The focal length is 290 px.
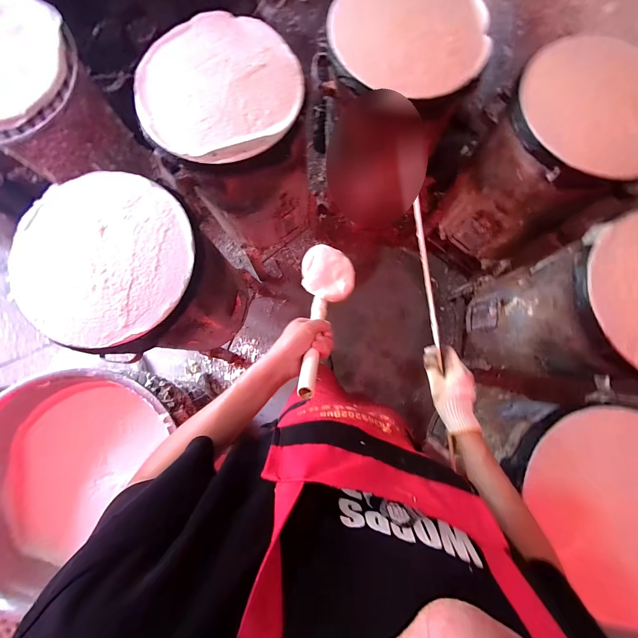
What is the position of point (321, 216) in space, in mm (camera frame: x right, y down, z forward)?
(11, -527, 1511)

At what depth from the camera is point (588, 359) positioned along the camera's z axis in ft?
2.344

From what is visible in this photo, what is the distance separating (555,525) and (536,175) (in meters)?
0.779

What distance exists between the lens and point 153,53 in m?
0.706

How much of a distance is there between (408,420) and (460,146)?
1457 mm

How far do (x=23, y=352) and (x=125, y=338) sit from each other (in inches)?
52.32

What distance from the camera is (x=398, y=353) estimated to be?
1.465 meters

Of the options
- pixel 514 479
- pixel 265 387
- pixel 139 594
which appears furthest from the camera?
pixel 514 479

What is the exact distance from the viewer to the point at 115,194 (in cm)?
63.9

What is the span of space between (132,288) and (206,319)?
0.214 m

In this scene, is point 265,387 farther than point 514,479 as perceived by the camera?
No

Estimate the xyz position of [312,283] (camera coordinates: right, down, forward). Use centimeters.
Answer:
(-1.2, -6.5, 54.5)

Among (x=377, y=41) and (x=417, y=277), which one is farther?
(x=417, y=277)

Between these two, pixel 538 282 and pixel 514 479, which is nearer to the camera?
pixel 514 479

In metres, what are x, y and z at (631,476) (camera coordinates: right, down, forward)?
(0.586, 0.295, 0.550)

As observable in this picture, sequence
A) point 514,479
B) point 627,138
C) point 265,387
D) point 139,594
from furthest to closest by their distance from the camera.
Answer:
point 627,138, point 514,479, point 265,387, point 139,594

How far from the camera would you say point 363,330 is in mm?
1477

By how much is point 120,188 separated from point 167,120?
0.628 ft

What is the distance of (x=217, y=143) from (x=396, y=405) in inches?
49.60

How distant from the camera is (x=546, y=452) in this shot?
602 mm

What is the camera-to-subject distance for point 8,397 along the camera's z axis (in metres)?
0.691

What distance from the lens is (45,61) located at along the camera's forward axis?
68.4cm

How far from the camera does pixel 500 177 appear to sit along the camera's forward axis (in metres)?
0.826
